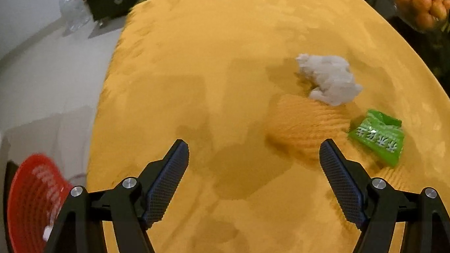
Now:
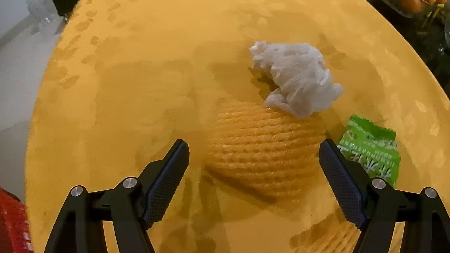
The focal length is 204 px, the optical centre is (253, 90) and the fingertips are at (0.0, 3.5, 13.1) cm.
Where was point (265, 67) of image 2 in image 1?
[309, 72]
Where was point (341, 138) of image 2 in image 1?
[361, 122]
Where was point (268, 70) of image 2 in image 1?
[311, 74]
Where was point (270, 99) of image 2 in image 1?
[313, 94]
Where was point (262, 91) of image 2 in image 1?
[305, 89]
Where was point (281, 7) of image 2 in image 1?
[315, 26]
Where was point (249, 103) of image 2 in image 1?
[298, 96]
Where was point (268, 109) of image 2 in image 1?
[311, 100]
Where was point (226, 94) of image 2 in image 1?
[280, 91]
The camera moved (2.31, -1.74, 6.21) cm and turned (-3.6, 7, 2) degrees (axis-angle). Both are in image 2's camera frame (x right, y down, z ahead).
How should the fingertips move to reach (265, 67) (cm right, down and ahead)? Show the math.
Match in image 1: (309, 72)
Lens distortion: too large to triangulate
Estimated depth ≈ 16.3 cm
Right of the camera = (x − centre x) × depth / focal length = (265 − 253) × 16.3 / 204 = 1.0 cm
Down from the camera = (y − centre y) × depth / focal length = (67 − 90) × 16.3 / 204 = -1.8 cm
From the fingertips = (right, down, depth) − fingertips = (1.0, -1.8, 16.3) − (0.0, 3.5, 13.1) = (1.0, -5.3, 3.2) cm
Between the fingers? no
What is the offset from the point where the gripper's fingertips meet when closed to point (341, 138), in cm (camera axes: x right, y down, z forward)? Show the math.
Match in image 1: (361, 122)
Lens distortion: noticeable, but triangulation still works here
Without the rotation = (361, 122) rotated by (3.6, -7, -2) degrees = (331, 104)
Disparity in y = 104 − 138 = -34 px
Pixels from centre = 104 − 90 = 14 px
Depth = (focal length × move down − pixels from centre × move ahead) / disparity = (204 × (-1.74) − 14 × 6.21) / (-34) = (-354.96 − 86.94) / (-34) = -441.9 / (-34) = 13.0 cm
Right of the camera ≈ 6.2 cm
Down from the camera ≈ 3.3 cm
From the fingertips = (right, down, depth) − fingertips = (6.2, 3.3, 13.0) − (0.0, 3.5, 13.1) = (6.2, -0.2, -0.1) cm
Between the fingers? no
